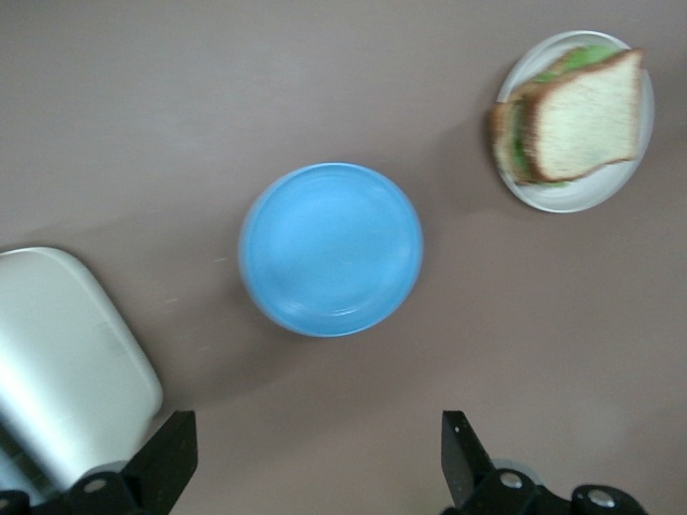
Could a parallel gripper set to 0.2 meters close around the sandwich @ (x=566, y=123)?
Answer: yep
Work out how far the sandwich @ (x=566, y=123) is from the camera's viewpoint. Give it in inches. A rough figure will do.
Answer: The depth is 17 inches.
